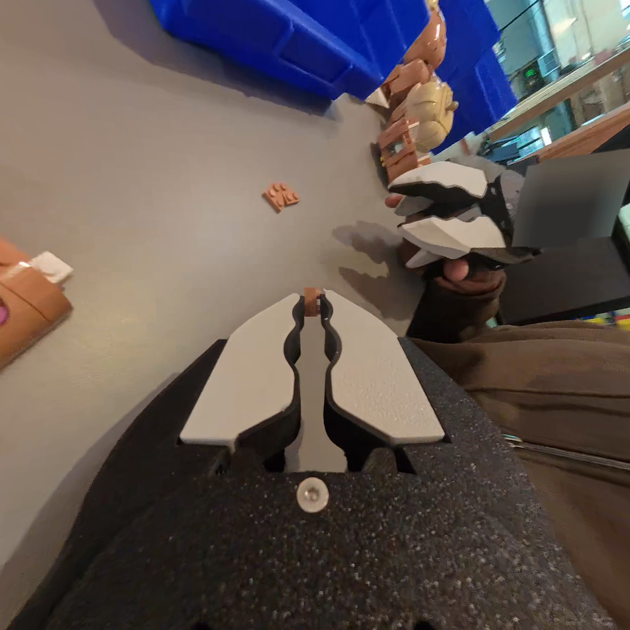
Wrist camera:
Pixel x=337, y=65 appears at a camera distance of 21 cm.
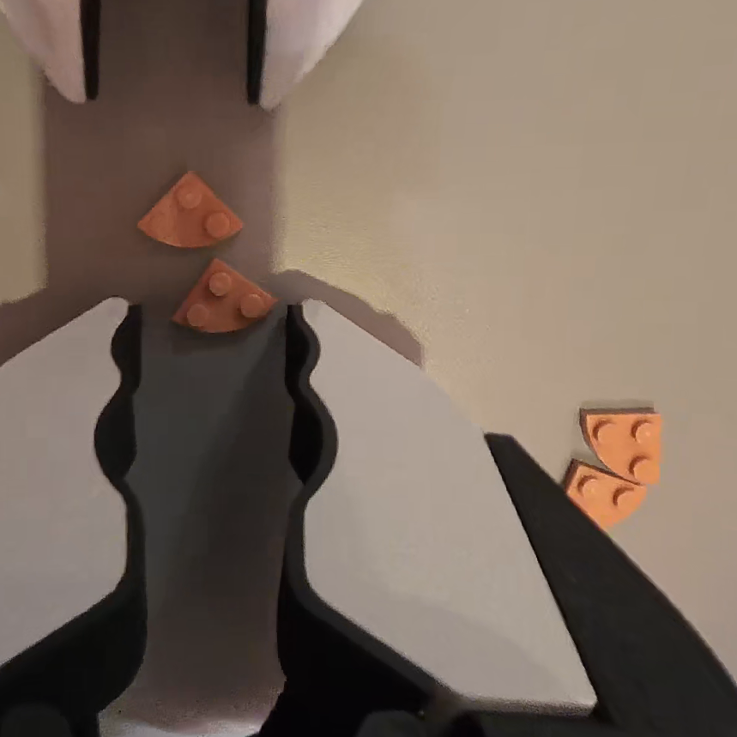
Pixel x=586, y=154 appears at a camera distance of 16 cm.
